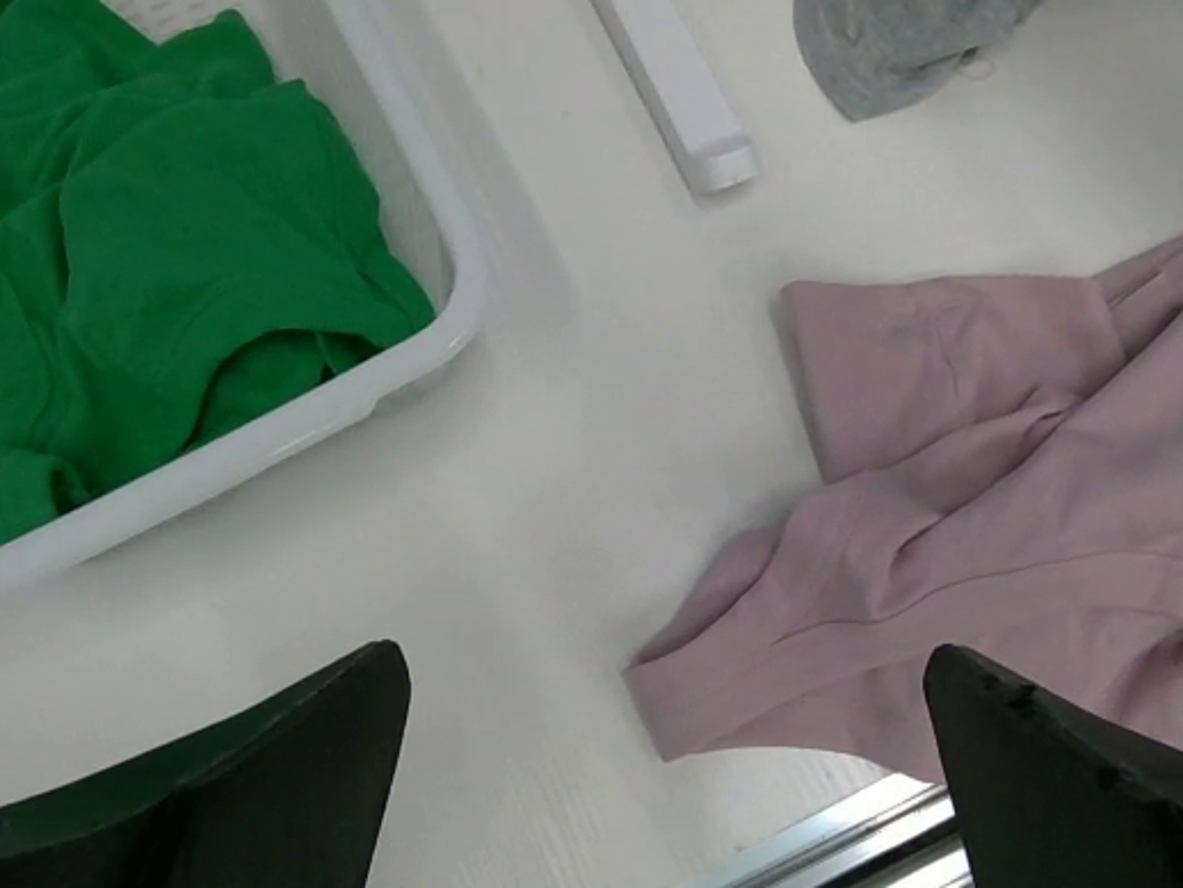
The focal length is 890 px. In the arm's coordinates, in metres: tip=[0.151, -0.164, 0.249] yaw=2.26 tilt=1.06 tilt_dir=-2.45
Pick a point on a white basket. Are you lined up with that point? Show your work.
White basket: pixel (334, 44)
Spot straight below the gripper: (679, 705)
Gap right in the image ≈ -0.142 m
Gap up in the image ≈ 0.259 m
Image right, in the arm's axes = (cos(yaw), sin(yaw)) = (cos(2.26), sin(2.26)) = (-0.636, 0.772)
Image up, in the arm's axes = (-sin(yaw), cos(yaw)) = (-0.772, -0.636)
Move = gap right × image right + gap up × image up = -0.142 × (-0.636, 0.772) + 0.259 × (-0.772, -0.636) = (-0.110, -0.274) m
New position = tip + move = (0.151, -0.164) + (-0.110, -0.274) = (0.041, -0.438) m
Length of the move = √((-0.110)² + (-0.274)²) = 0.295 m
Lined up (within 0.02 m)? 0.295 ≥ 0.02, so no
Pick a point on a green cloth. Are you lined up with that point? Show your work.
Green cloth: pixel (172, 261)
Spot straight below the gripper: (679, 705)
Gap right in the image ≈ -0.196 m
Gap up in the image ≈ 0.164 m
Image right, in the arm's axes = (cos(yaw), sin(yaw)) = (cos(2.26), sin(2.26)) = (-0.636, 0.772)
Image up, in the arm's axes = (-sin(yaw), cos(yaw)) = (-0.772, -0.636)
Move = gap right × image right + gap up × image up = -0.196 × (-0.636, 0.772) + 0.164 × (-0.772, -0.636) = (-0.002, -0.256) m
New position = tip + move = (0.151, -0.164) + (-0.002, -0.256) = (0.149, -0.420) m
Length of the move = √((-0.002)² + (-0.256)²) = 0.256 m
Lined up (within 0.02 m)? 0.256 ≥ 0.02, so no
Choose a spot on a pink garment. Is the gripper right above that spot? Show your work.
Pink garment: pixel (1097, 480)
Spot straight below the gripper: (679, 705)
Gap right in the image ≈ 0.171 m
Gap up in the image ≈ 0.092 m
Image right, in the arm's axes = (cos(yaw), sin(yaw)) = (cos(2.26), sin(2.26)) = (-0.636, 0.772)
Image up, in the arm's axes = (-sin(yaw), cos(yaw)) = (-0.772, -0.636)
Move = gap right × image right + gap up × image up = 0.171 × (-0.636, 0.772) + 0.092 × (-0.772, -0.636) = (-0.180, 0.074) m
New position = tip + move = (0.151, -0.164) + (-0.180, 0.074) = (-0.029, -0.090) m
Length of the move = √((-0.180)² + 0.074²) = 0.195 m
Lined up (within 0.02 m)? 0.195 ≥ 0.02, so no
